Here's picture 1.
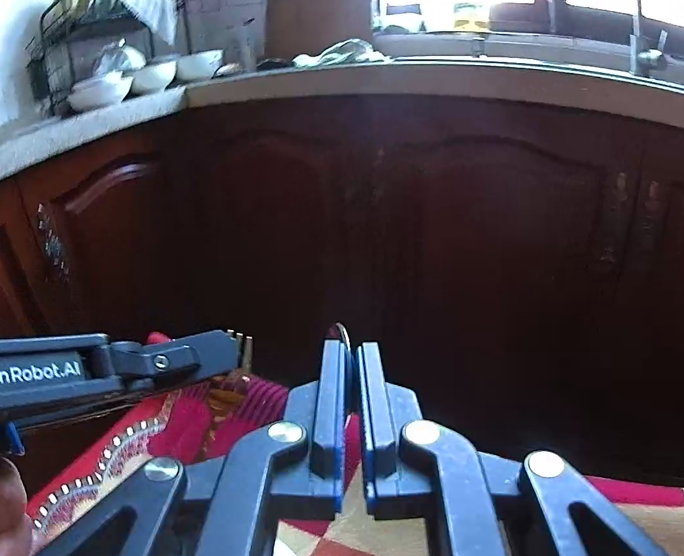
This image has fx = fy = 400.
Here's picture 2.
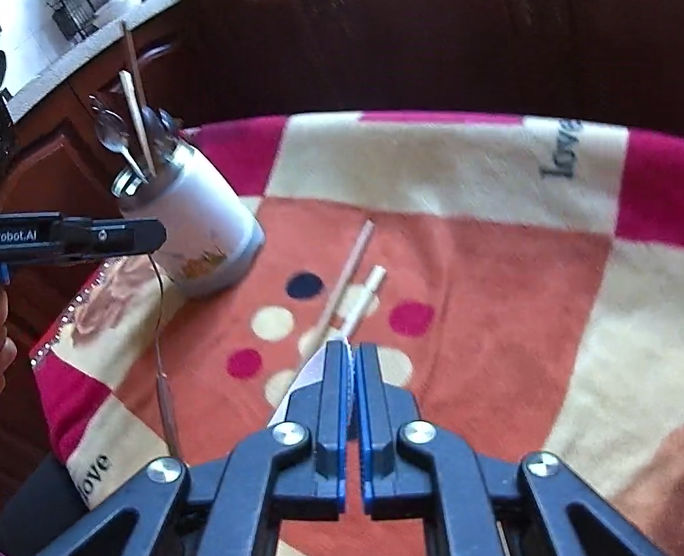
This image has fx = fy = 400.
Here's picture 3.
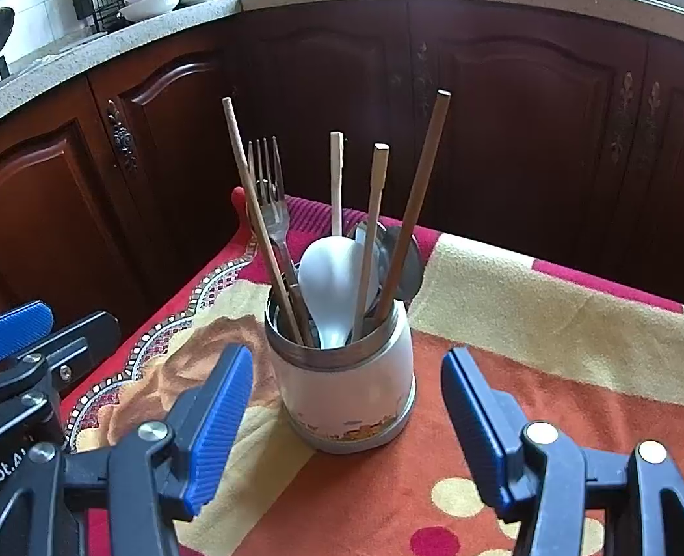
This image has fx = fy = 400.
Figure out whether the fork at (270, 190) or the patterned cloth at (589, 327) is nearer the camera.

The fork is closest.

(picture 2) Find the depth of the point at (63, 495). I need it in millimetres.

It's 260 millimetres away.

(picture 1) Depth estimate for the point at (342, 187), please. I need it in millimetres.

I'd say 648 millimetres.

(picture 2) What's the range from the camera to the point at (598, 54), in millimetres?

It's about 452 millimetres away.

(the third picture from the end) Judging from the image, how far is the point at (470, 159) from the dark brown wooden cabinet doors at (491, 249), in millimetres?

Roughly 139 millimetres.

